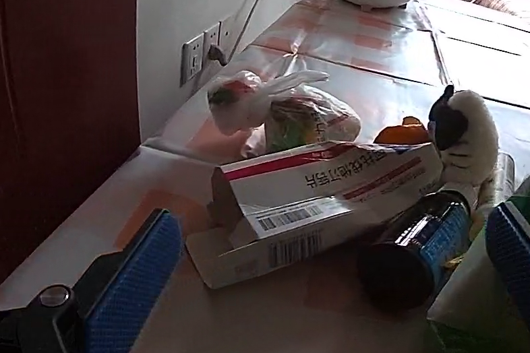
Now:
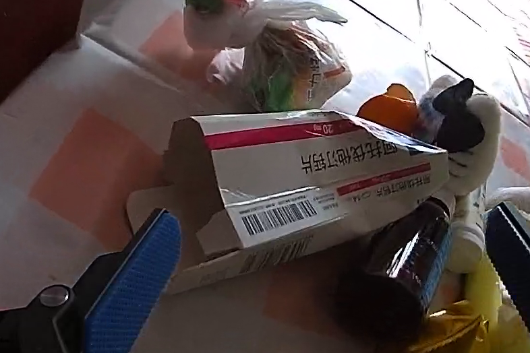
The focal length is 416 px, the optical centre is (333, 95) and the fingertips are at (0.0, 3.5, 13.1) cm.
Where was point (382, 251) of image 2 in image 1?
[390, 232]
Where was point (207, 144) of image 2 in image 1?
[226, 178]
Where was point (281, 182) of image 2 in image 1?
[291, 196]
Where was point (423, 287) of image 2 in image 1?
[422, 248]
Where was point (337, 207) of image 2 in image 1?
[342, 207]
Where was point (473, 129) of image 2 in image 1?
[459, 121]
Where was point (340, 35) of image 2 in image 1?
[356, 98]
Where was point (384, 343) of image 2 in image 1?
[419, 316]
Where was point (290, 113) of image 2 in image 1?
[292, 149]
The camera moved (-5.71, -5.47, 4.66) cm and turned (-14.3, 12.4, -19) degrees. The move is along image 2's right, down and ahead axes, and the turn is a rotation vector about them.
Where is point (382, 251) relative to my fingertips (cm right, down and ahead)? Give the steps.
Same point in image 1: (390, 232)
Lens distortion: small
With the camera's turn undone = (390, 232) rotated by (14.3, -12.4, 19) degrees = (271, 121)
Shift in y = 121 − 251 = -130 px
Pixels from centre = 121 − 95 = 26 px
Depth = (focal length × move down − pixels from centre × move ahead) / shift = (416 × (-5.47) − 26 × 4.66) / (-130) = (-2275.52 − 121.16) / (-130) = -2396.68 / (-130) = 18.4 cm
Right of the camera ≈ 2.3 cm
Down from the camera ≈ 7.4 cm
From the fingertips = (right, down, depth) − fingertips = (2.3, 7.4, 18.4) − (0.0, 3.5, 13.1) = (2.3, 3.9, 5.3) cm
Would closing now pinch that exact spot? no
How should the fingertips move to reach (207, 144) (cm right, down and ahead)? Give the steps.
Same point in image 1: (226, 178)
Lens distortion: small
With the camera's turn undone = (226, 178) rotated by (14.3, -12.4, 19) degrees = (119, 19)
Shift in y = 19 − 144 = -125 px
Pixels from centre = 19 − 95 = -76 px
Depth = (focal length × move down − pixels from centre × move ahead) / shift = (416 × (-5.47) − (-76) × 4.66) / (-125) = (-2275.52 − (-354.16)) / (-125) = -1921.36 / (-125) = 15.4 cm
Right of the camera ≈ -4.8 cm
Down from the camera ≈ 1.9 cm
From the fingertips = (right, down, depth) − fingertips = (-4.8, 1.9, 15.4) − (0.0, 3.5, 13.1) = (-4.8, -1.6, 2.3) cm
Would closing now pinch that exact spot? no
